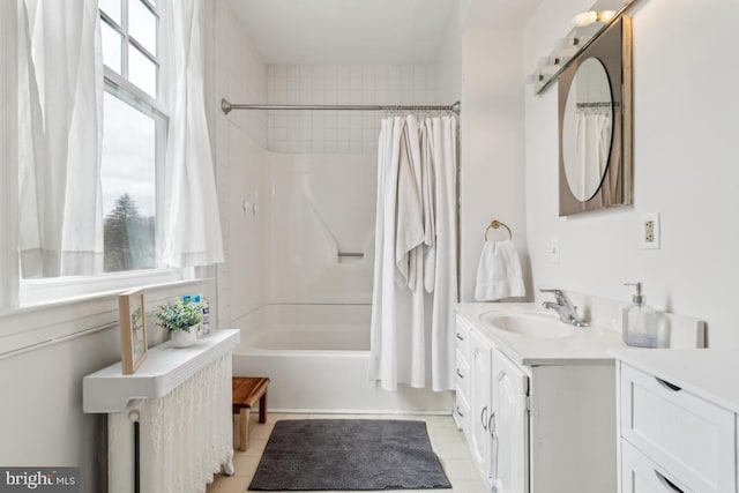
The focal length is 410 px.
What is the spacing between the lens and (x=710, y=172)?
1.07 metres

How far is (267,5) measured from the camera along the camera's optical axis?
2.70 metres

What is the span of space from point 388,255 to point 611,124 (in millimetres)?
1338

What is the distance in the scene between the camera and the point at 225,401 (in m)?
1.90

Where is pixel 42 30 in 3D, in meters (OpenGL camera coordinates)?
(-0.87, 0.58, -1.08)

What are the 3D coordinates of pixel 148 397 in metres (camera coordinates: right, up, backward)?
(-0.70, -0.48, -1.28)

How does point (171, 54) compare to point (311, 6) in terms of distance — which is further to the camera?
point (311, 6)

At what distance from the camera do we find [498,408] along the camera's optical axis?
1.45m

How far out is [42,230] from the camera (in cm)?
107

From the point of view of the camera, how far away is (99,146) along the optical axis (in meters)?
1.29

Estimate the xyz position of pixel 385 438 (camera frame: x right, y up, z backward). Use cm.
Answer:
(9, -108, -228)

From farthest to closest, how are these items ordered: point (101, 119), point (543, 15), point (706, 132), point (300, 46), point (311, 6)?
1. point (300, 46)
2. point (311, 6)
3. point (543, 15)
4. point (101, 119)
5. point (706, 132)

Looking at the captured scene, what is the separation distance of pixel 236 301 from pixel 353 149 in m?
1.74

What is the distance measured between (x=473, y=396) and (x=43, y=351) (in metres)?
1.58

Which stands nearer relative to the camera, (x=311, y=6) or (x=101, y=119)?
(x=101, y=119)

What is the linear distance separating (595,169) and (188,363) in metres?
1.73

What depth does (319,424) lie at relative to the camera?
95.9 inches

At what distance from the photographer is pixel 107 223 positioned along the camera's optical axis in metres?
1.61

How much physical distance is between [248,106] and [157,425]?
1.93m

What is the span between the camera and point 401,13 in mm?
2771

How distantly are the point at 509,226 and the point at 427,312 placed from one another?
2.36 ft

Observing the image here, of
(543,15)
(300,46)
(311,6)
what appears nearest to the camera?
(543,15)

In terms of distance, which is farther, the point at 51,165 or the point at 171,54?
the point at 171,54
